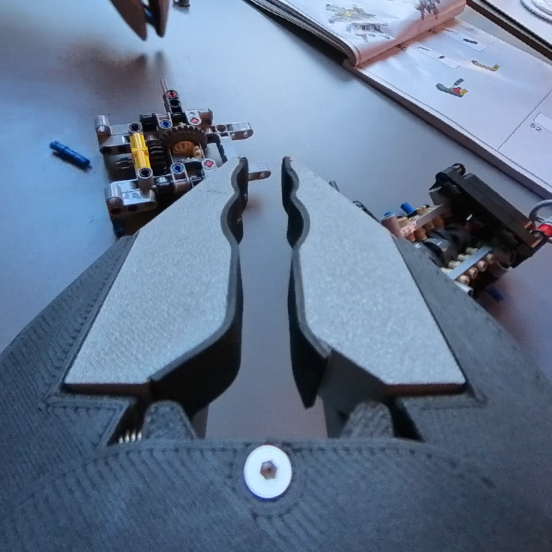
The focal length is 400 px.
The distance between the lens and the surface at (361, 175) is 9.9 inches.
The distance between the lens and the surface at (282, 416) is 6.9 inches.
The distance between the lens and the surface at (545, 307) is 9.0 inches.
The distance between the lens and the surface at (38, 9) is 10.6 inches.
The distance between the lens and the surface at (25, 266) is 7.1 inches.
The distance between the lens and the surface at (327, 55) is 12.4 inches.
